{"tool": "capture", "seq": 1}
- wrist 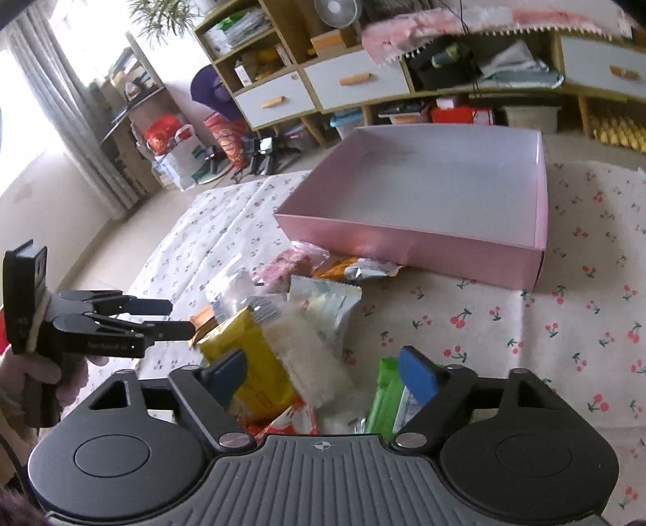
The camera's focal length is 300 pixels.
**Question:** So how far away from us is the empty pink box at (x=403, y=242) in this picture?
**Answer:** 23.0 centimetres, roughly.

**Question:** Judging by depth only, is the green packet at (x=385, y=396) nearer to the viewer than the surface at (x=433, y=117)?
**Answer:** Yes.

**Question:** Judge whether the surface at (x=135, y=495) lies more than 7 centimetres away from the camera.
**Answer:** No.

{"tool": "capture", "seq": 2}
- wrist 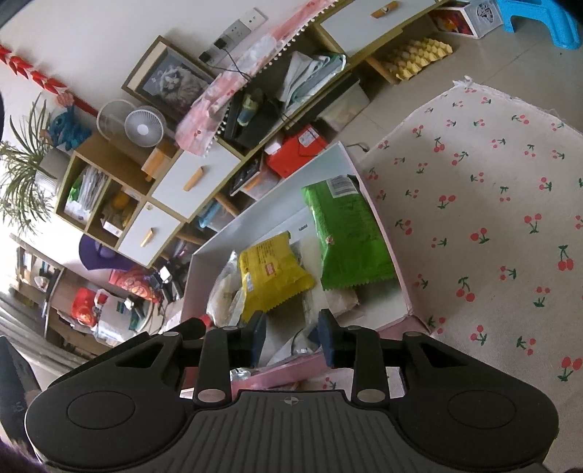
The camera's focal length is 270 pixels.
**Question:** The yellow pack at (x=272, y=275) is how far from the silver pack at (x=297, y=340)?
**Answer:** About 7.4 centimetres apart.

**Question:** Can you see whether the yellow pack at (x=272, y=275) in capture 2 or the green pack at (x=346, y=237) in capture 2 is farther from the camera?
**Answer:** That would be the yellow pack.

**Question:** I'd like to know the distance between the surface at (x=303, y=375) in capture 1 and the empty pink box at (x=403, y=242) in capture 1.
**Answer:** About 12.5 centimetres, straight-line.

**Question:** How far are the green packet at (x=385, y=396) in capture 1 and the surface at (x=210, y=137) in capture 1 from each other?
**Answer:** Approximately 186.8 centimetres.

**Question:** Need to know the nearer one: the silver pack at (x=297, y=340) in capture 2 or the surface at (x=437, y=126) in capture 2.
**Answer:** The silver pack at (x=297, y=340) in capture 2 is closer.

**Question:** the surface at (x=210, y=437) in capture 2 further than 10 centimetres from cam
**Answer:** No.

